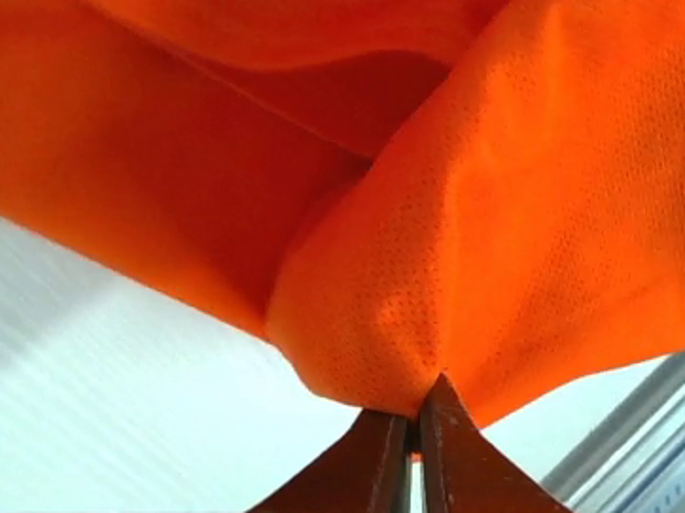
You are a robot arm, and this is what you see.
Of the spot at 252,165 and the spot at 456,398, the more remote from the camera is the spot at 252,165.
Relative to the camera, the spot at 63,154 sits at a depth of 18 centimetres.
The camera sees the spot at 42,379 at a depth of 21 centimetres.
The distance separating the spot at 456,398 and the spot at 252,165 is roughly 10 centimetres.
In the depth comparison of the spot at 231,470 and the spot at 173,10, the closer one is the spot at 173,10.
The Euclidean distance from the spot at 231,470 to the spot at 42,379 measures 8 centimetres.
The 3D distance between the spot at 256,424 and the spot at 173,10 comes to 14 centimetres.
